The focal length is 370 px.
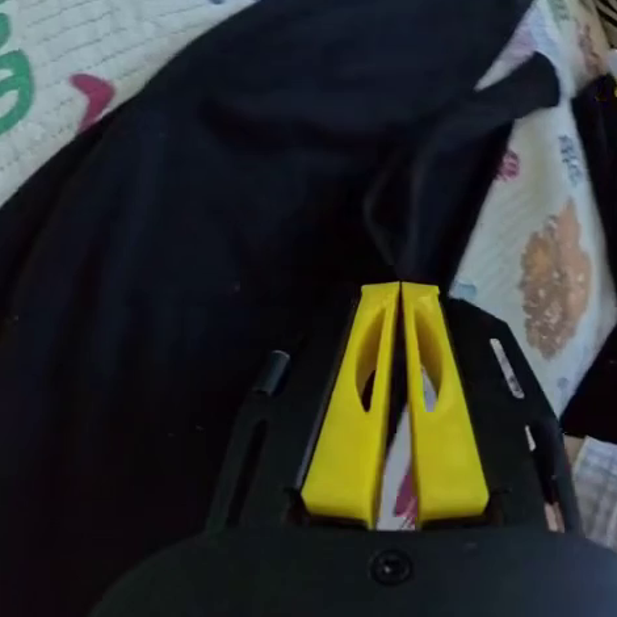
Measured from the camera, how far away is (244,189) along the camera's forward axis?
6.84 inches

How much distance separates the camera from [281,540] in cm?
5.5

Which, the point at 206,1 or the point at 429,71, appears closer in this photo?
the point at 206,1

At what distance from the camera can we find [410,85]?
205 mm

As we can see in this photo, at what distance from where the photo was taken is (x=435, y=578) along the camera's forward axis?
4.4 cm

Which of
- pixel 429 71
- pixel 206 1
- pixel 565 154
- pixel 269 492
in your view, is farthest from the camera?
pixel 565 154

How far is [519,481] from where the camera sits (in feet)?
0.192

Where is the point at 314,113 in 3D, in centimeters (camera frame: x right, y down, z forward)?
(-0.1, -10.1, 17.8)

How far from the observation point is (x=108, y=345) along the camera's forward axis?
6.02 inches

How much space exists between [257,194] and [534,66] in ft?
1.111

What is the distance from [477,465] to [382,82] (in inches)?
8.42

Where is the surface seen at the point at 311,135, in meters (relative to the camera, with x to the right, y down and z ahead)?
(-0.001, -0.089, 0.181)

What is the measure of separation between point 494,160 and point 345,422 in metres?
0.270

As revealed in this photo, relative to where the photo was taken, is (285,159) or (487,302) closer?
(285,159)

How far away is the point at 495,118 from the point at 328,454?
0.296 m

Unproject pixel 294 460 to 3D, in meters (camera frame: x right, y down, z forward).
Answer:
(-0.004, 0.031, 0.073)

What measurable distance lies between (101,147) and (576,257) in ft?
1.499

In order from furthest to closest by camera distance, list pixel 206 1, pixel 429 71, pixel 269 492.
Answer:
pixel 429 71
pixel 206 1
pixel 269 492

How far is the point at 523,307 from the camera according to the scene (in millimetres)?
306

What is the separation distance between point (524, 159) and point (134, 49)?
32.1 centimetres

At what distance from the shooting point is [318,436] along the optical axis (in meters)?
0.078

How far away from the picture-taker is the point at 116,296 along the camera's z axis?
152mm

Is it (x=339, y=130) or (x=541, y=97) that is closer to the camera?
(x=339, y=130)
